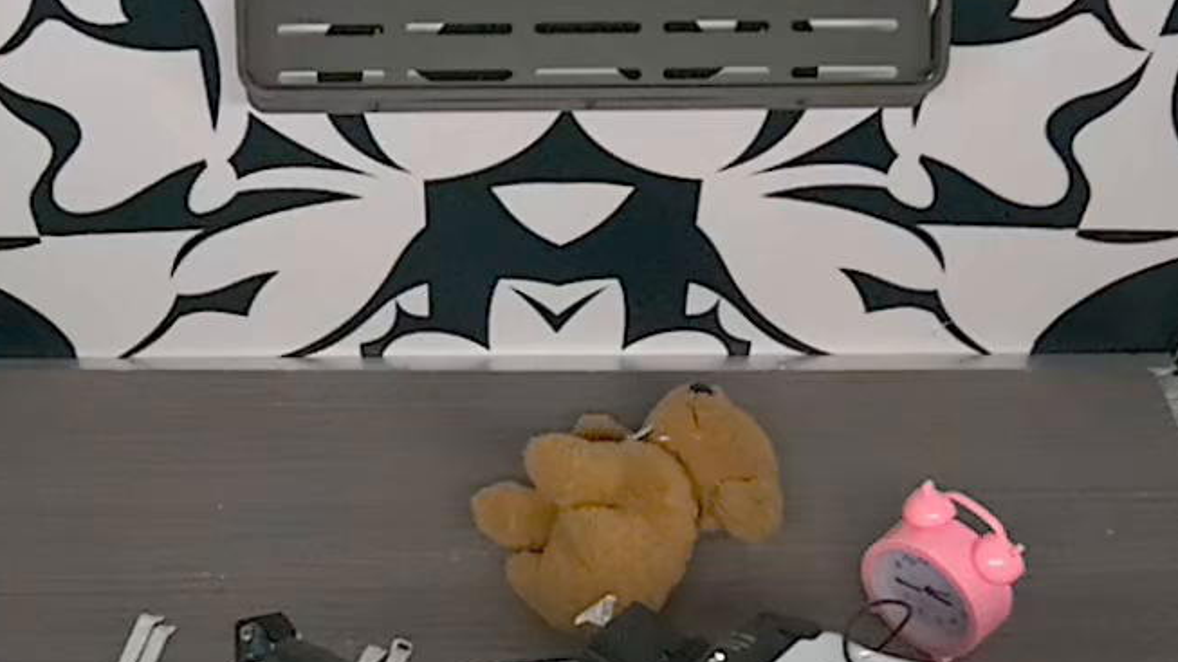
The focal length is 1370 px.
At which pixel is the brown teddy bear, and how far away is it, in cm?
(603, 525), 97.3 cm
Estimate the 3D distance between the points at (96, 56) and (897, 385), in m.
0.735
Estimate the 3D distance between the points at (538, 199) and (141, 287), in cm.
36.1
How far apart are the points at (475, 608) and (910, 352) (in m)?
0.503
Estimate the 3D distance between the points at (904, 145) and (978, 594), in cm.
38.4
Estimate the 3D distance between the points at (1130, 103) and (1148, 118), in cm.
2.0
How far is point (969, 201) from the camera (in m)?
1.145
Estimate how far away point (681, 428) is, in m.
1.062
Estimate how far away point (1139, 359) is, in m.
1.275
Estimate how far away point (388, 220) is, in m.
1.161
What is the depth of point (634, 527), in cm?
98.8
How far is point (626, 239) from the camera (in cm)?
117.6
